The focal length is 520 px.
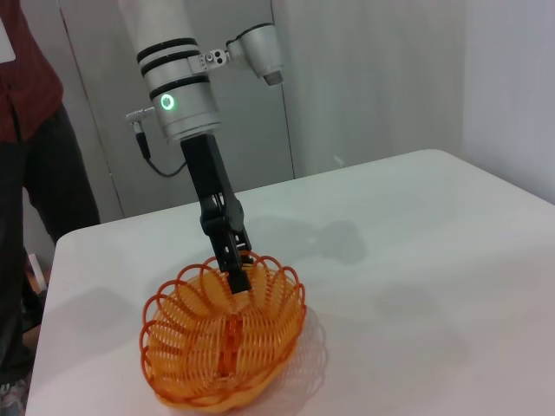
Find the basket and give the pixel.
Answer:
(227,339)

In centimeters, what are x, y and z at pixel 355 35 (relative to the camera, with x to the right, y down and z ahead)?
(15.5, -37.4, 113.0)

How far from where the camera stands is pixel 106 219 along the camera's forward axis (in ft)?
6.314

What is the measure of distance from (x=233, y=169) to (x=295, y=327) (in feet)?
4.997

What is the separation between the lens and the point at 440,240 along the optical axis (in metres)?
0.619

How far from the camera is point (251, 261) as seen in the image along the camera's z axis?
485 millimetres

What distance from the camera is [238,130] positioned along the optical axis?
1.875 metres

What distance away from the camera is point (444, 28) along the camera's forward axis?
817mm

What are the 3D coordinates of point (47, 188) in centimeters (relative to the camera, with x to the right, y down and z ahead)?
(-57.4, -5.2, 128.8)

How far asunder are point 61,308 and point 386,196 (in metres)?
0.439

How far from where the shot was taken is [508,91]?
711 mm

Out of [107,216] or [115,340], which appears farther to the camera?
[107,216]

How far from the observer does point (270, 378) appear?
1.333 ft

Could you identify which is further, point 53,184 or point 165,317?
point 53,184

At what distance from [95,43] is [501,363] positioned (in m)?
1.573

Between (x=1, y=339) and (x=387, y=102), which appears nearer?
(x=387, y=102)

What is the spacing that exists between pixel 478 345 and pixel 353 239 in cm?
21.6

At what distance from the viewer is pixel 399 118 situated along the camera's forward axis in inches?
40.74
